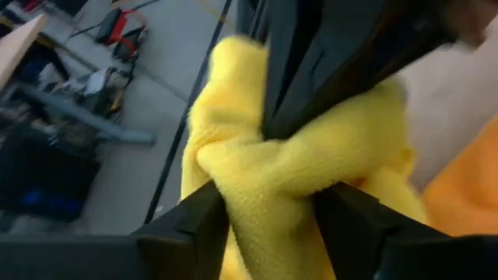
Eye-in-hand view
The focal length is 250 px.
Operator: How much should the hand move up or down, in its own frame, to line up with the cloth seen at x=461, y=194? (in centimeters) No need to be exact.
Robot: down by 3 cm
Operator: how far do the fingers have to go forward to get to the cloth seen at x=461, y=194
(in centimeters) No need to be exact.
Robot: 4 cm
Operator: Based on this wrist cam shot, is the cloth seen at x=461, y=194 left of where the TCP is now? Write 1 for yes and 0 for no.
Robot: 0
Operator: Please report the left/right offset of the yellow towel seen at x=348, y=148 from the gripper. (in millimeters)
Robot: right by 24 mm
